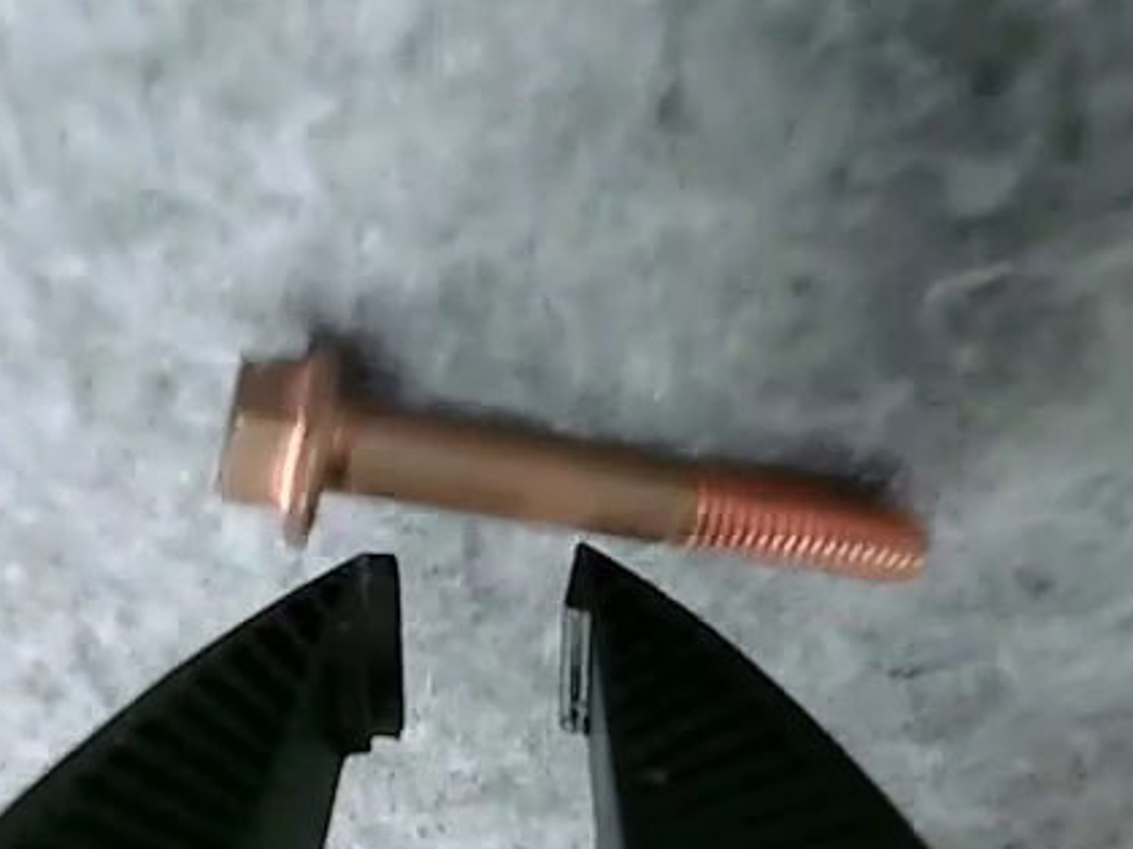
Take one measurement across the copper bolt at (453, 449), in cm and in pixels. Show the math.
Real span ≈ 7.1 cm
Edge pixels: (225, 434), (859, 478)
Span in the image = sqrt((859 - 225)^2 + (478 - 434)^2) = 636 px
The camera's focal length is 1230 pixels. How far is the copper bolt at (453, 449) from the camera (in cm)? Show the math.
Distance from the camera = focal length * real span / span in the image = 1230 * 7.1 / 636 = 13.7 cm
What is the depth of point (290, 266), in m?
0.120
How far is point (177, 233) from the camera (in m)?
0.117
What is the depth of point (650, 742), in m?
0.101
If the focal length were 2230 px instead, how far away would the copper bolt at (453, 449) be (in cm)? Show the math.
Distance from the camera = focal length * real span / span in the image = 2230 * 7.1 / 636 = 24.9 cm
